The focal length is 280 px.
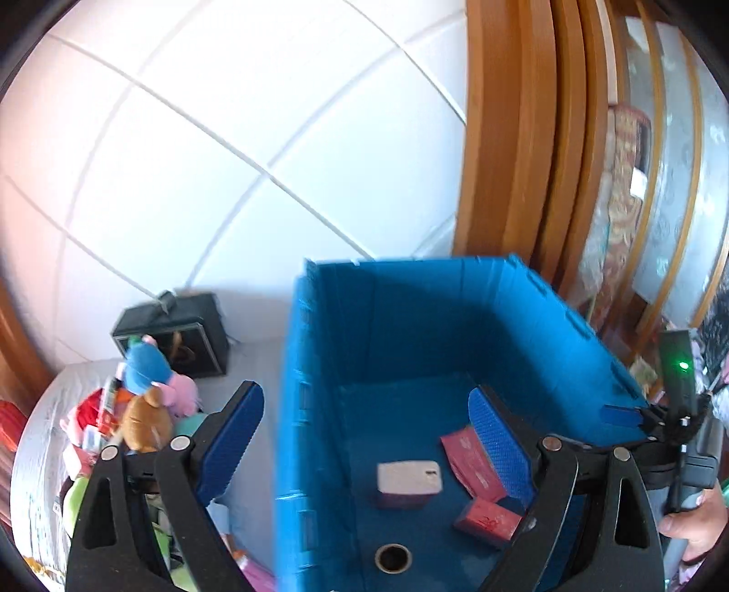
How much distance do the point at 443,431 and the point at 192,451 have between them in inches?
21.36

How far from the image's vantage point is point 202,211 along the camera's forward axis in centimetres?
56.6

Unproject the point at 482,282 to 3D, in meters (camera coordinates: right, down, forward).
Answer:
(0.257, -0.054, 0.552)

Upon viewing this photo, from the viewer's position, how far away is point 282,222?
2.091 ft

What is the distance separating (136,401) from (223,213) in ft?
1.51

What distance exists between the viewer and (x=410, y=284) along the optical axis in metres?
0.53

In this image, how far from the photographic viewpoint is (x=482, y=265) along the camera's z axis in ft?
1.75

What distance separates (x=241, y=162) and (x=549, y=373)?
0.75 metres

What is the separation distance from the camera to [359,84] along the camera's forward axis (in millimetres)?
491

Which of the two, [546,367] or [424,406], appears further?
[424,406]

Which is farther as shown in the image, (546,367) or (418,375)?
(418,375)

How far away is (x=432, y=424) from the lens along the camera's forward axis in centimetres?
53.4

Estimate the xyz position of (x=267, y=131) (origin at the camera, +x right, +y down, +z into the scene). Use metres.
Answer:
(-0.206, -0.389, 0.510)

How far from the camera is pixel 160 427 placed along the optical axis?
0.38 m

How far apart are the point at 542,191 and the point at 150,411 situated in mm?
996

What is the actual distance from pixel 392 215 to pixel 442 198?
14.9 cm

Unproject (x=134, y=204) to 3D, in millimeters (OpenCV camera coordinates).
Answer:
(-557, -255, 491)

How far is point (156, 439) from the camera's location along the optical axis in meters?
0.37

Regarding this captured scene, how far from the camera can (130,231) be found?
0.52m

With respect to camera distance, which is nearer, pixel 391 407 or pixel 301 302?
pixel 301 302

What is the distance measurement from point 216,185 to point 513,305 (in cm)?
69.4
